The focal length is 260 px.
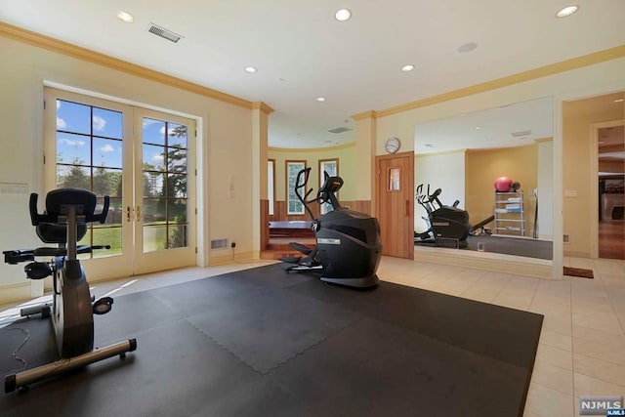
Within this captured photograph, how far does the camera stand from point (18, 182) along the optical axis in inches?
119

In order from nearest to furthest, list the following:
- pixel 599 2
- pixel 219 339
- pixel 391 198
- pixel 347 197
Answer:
pixel 219 339, pixel 599 2, pixel 391 198, pixel 347 197

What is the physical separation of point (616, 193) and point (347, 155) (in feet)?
43.5

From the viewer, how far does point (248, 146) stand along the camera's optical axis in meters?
5.38

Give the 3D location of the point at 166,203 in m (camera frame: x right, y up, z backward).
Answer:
(-2.50, 0.08, -4.46)

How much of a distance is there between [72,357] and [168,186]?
3.24 meters

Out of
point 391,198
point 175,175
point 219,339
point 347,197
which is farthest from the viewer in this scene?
point 347,197

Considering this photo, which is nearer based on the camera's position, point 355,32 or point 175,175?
point 355,32

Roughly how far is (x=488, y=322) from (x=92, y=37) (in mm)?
5427

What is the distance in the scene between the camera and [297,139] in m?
8.20

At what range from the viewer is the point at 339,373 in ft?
5.53

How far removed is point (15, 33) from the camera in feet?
9.90

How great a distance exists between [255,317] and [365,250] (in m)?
1.53

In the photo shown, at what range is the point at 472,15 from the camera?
2.81 metres

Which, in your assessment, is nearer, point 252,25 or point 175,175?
point 252,25

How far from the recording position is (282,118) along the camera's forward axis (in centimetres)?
627

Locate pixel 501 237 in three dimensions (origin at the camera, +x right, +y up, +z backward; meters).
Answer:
(3.65, -0.57, -5.04)

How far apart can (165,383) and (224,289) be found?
1.82m

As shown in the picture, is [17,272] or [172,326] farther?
[17,272]

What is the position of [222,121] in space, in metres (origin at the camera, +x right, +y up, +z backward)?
(-1.72, 1.65, -4.96)

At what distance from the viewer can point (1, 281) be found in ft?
9.65

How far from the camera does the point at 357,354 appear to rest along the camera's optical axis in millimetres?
1898

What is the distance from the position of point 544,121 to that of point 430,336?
4.05m
